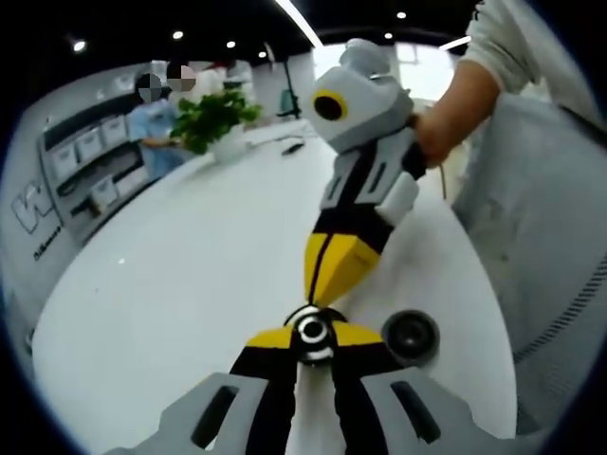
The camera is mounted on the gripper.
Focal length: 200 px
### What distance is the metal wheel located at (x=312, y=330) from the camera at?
117 mm

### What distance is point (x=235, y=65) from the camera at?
2869 mm

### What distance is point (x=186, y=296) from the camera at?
183 mm

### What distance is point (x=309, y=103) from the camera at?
130 mm

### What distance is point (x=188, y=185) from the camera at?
553 mm

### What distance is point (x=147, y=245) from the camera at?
297 mm

